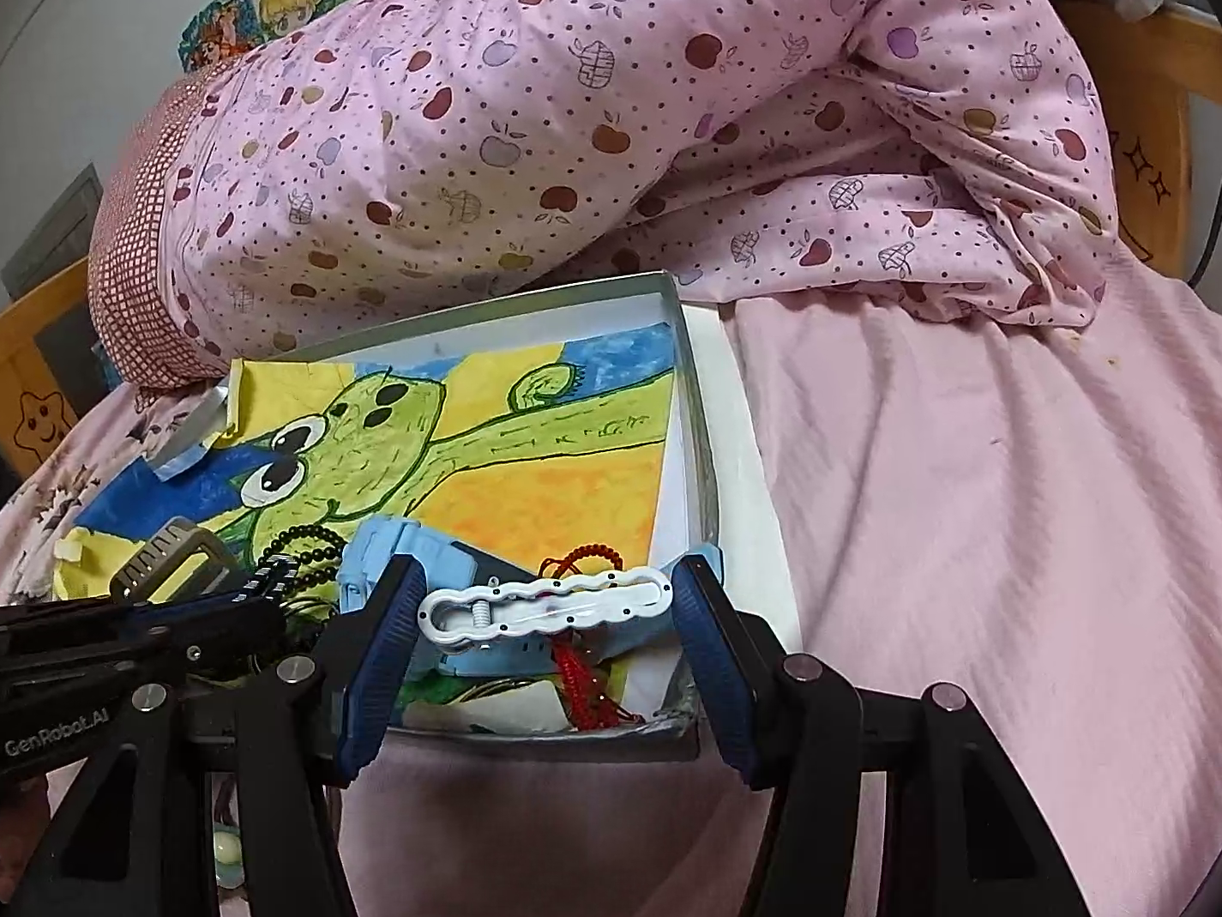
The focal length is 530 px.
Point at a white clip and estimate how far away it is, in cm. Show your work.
Pixel: (482, 613)
Opposite edges: (542, 578), (548, 634)
Size in the image = √((548 − 542)² + (634 − 578)²) = 56 px
Physical size ≈ 1.3 cm
Depth = focal length × physical size ÷ size in the image = 530 × 1.3 ÷ 56 = 12.3 cm
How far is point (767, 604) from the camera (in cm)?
14.7
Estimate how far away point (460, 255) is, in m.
0.295
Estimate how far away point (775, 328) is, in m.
0.255
